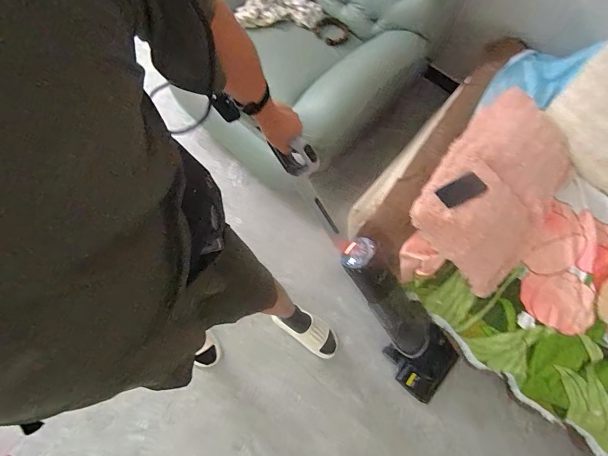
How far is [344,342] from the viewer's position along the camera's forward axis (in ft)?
4.893

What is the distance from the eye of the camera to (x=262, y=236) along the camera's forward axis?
5.423 feet

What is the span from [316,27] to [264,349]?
1.405m

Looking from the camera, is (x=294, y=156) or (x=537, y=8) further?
(x=537, y=8)

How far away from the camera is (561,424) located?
4.048ft

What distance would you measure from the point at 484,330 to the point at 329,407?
2.178ft

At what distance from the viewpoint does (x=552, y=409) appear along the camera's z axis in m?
1.157

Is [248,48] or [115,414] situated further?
[115,414]

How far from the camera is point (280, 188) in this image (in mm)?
1651

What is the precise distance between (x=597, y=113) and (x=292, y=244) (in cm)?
127.1

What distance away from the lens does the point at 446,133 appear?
1.320 m

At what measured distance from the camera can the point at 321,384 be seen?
4.606 feet

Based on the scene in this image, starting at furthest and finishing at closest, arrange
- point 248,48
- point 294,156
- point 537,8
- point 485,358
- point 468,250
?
point 537,8 > point 485,358 > point 468,250 > point 294,156 > point 248,48

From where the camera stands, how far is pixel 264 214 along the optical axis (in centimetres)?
166.3

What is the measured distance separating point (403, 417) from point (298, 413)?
1.356 ft

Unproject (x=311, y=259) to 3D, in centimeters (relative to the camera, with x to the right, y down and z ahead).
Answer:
(3.6, 14.7, 160.9)

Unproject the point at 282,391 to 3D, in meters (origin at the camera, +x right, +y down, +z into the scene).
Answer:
(-0.087, 0.660, 1.387)

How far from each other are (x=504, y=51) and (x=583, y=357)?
129.4 cm

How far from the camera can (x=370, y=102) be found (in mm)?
1728

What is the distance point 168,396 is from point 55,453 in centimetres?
44.8

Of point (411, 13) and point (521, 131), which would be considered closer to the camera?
point (521, 131)

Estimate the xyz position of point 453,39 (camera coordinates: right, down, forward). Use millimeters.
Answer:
(704, -884, 1619)

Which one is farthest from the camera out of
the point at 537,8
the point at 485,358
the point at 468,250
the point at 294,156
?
the point at 537,8
